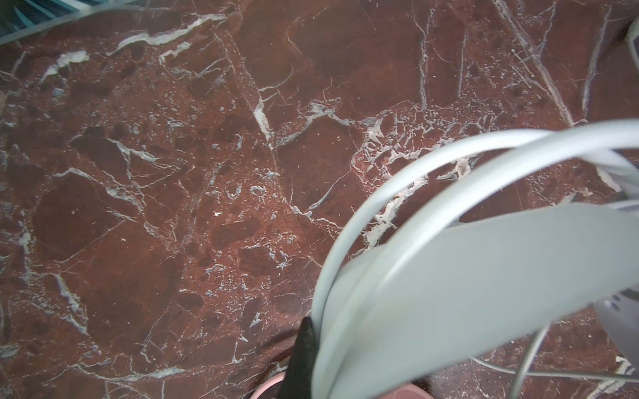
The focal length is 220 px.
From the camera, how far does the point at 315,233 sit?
0.781 ft

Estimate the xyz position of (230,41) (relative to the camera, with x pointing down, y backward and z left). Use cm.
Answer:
(-16.0, -24.3, 9.6)

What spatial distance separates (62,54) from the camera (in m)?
0.240

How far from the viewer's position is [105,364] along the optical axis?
0.761 ft

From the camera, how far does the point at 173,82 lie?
241mm

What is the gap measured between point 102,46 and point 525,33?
46.2 centimetres

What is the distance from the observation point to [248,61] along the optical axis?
0.242 metres

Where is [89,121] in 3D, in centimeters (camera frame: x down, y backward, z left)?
(-7.7, -23.8, 24.5)

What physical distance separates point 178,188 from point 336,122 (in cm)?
18.0

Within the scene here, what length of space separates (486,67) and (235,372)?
1.339 ft

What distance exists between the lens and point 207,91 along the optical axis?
0.241 meters

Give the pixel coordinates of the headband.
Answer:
(484, 262)

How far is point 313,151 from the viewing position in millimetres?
241

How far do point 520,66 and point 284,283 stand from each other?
0.339 metres

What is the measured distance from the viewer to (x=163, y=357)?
233mm
